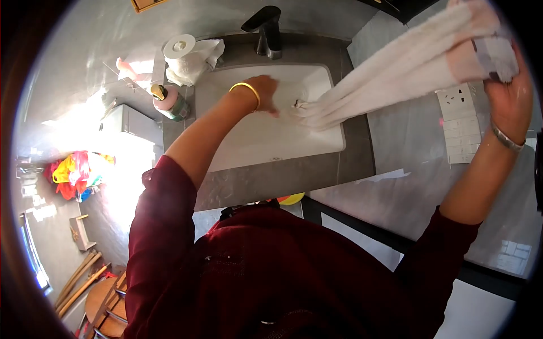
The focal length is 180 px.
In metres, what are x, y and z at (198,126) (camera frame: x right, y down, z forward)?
(-0.122, -0.066, 0.229)

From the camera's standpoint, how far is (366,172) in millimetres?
500

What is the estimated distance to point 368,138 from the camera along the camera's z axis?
49.7 cm

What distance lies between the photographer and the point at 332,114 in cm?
38.9

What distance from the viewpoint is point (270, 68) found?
0.555 m

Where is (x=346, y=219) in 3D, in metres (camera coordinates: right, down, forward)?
(0.282, 0.209, 0.713)

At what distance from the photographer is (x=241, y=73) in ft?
1.694

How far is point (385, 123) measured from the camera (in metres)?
0.420

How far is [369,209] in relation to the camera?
571 mm

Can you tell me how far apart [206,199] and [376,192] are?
0.514 metres

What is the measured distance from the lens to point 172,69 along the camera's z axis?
0.330m

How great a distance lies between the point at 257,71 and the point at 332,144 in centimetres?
36.7

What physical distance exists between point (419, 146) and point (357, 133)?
20.1 centimetres

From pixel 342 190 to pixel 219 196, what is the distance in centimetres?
55.1

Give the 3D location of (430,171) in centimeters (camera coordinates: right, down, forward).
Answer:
(34.6, 0.0, 29.9)

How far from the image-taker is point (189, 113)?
0.386m
